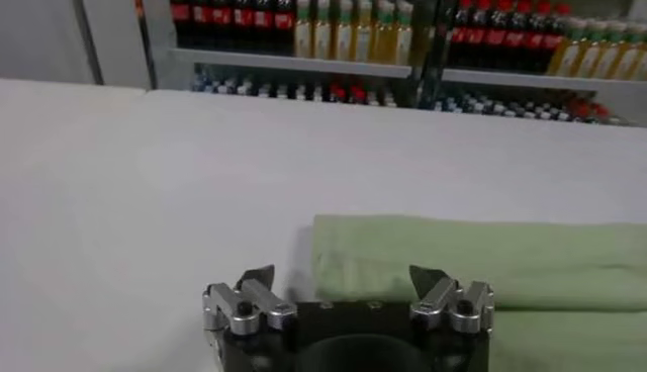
Estimate depth: the spot at (456, 39). [centimetres] Leave out the unit. -> 120.8
Is distance camera to the spot at (519, 201) smaller than 70 centimeters? Write 1 for yes and 0 for no. -> 1
the depth at the spot at (442, 223), in centimetres? Leave out the unit. -> 33.3
How far is the spot at (121, 100) from me, looking through this camera, in centimetres? Leave out the unit. -> 51.9
How much distance separates the camera from the spot at (581, 85), in centimetres? Leave out the unit. -> 126.5
depth from camera for the spot at (529, 277)
[centimetres] Leave out the unit. -> 28.1
From where this photo was taken, how far away is the spot at (368, 104), in centimetres? Leave out the unit. -> 132.2
Quick check: how far is the spot at (519, 201) from the spot at (581, 85), in centimetres? Leave out the unit. -> 124.0
